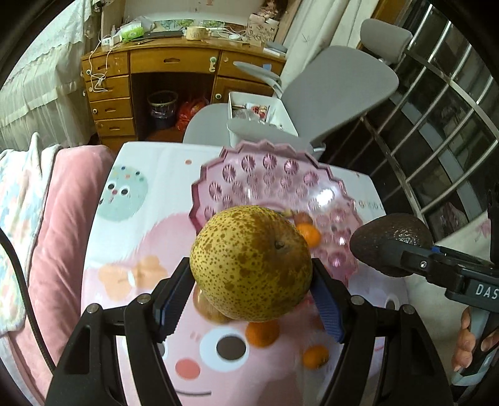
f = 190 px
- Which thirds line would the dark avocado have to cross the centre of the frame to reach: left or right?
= left
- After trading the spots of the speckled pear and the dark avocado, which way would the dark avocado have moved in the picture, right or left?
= left
